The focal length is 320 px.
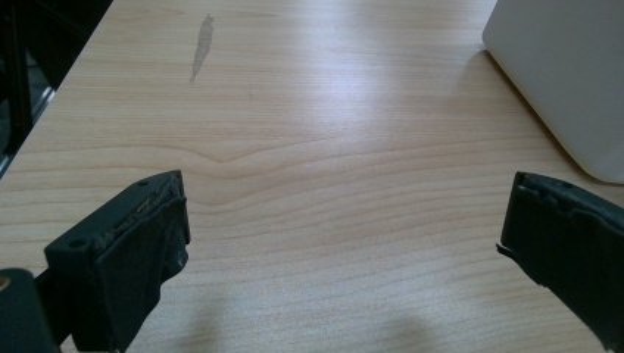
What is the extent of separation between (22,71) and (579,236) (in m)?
1.232

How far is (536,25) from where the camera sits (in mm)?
198

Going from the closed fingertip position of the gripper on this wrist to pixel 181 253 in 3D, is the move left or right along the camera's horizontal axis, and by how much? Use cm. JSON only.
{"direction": "left", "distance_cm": 4.4}

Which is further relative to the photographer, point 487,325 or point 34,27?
point 34,27

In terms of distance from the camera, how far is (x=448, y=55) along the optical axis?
24.9cm

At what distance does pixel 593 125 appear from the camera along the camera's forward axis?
163mm

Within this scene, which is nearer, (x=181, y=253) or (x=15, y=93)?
(x=181, y=253)

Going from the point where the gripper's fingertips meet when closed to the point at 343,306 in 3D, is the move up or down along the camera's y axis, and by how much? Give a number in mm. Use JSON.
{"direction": "down", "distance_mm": 39}

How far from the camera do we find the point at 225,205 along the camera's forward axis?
13.7 centimetres

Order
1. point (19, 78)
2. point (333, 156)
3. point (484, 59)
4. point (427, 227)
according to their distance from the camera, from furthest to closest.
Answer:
point (19, 78) → point (484, 59) → point (333, 156) → point (427, 227)

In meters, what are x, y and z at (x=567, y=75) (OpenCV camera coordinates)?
(0.143, -0.057, 0.177)

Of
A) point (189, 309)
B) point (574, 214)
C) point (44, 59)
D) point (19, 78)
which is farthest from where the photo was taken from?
point (44, 59)

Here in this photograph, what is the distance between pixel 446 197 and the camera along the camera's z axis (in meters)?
0.152

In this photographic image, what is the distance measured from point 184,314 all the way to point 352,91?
0.154 meters

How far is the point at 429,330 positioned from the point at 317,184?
0.074 meters

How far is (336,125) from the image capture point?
17.9 centimetres

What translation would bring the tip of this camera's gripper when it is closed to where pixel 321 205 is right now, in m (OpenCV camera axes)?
(-0.005, 0.005, 0.029)

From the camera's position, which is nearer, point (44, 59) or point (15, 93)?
point (15, 93)

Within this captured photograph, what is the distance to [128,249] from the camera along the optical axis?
2.43 inches

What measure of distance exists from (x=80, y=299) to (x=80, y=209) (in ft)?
0.302

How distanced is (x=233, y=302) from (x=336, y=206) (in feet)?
0.191

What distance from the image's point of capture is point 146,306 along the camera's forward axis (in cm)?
6.9

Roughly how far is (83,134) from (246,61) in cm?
10.6

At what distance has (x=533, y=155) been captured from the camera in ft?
0.589

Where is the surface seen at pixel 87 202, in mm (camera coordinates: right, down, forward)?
(-93, 11, 132)

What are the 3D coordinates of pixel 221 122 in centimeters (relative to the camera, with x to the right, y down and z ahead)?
(-4.9, -2.9, 17.1)

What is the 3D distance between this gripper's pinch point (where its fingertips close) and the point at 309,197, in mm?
33
